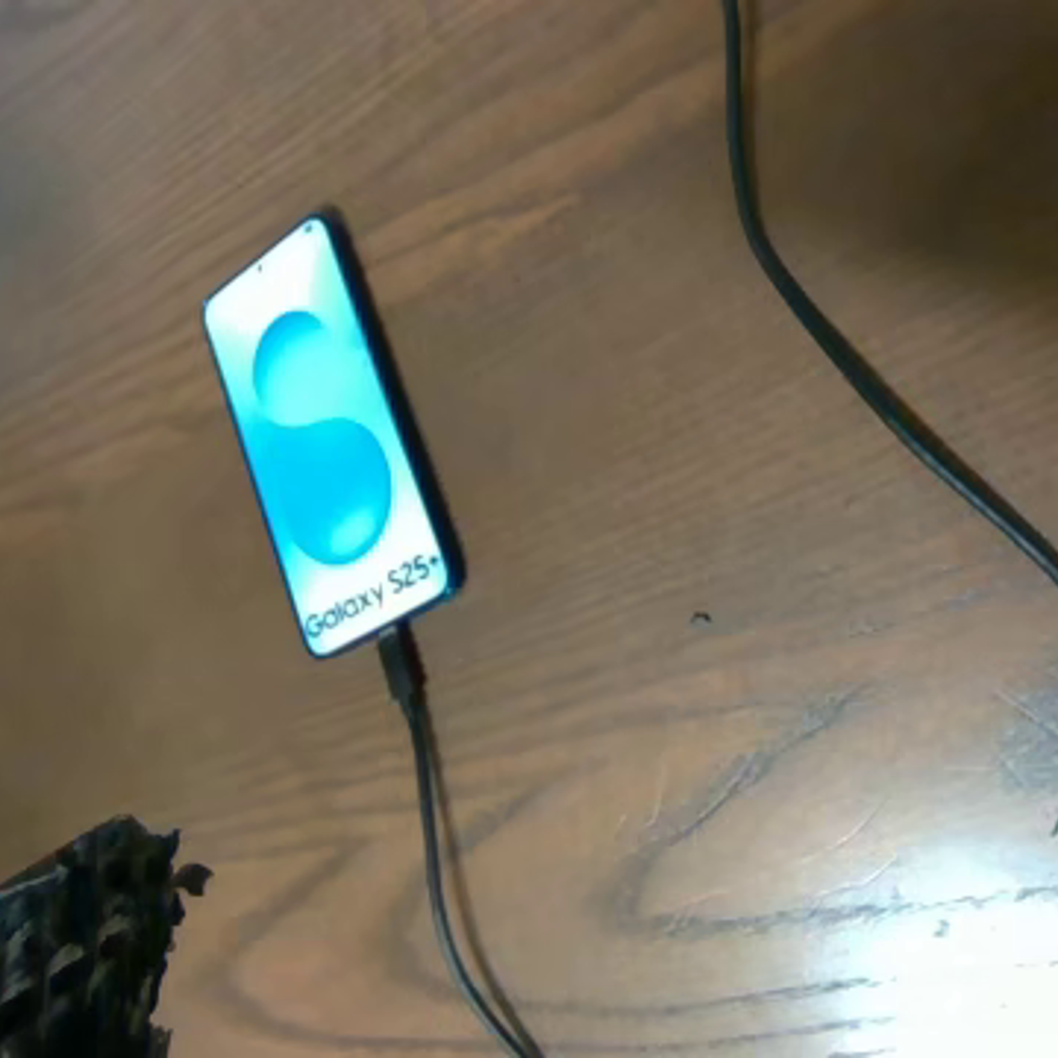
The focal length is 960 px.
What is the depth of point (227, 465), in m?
0.39
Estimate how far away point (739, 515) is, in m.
0.29
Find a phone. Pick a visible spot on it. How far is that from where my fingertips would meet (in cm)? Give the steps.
Where the fingertips would meet: pixel (603, 875), depth ≈ 9.5 cm
Phone: pixel (351, 498), depth ≈ 34.8 cm
Forward = object depth − fingertip depth = 34.8 − 9.5 = 25.3 cm
Right of the fingertips ≈ -9.3 cm
Down from the fingertips ≈ -4.5 cm
Straight-line distance = √(forward² + right² + down²) = √(25.3² + (-9.3)² + (-4.5)²) = 27.3 cm
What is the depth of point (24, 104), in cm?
45.7
